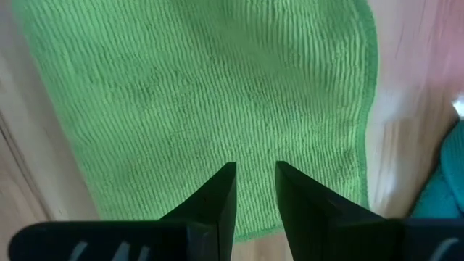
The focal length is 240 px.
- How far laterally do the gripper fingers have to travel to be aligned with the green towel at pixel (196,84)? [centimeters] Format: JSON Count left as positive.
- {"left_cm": 2.9}
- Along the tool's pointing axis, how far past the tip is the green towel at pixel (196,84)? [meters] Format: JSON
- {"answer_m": 0.021}
